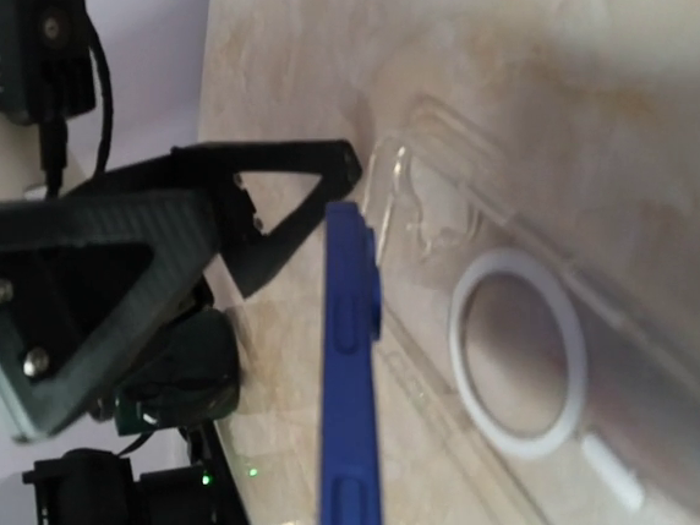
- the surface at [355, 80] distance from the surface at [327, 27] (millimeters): 39
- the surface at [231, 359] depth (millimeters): 426
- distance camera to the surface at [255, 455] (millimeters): 408
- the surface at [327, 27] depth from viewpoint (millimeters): 261
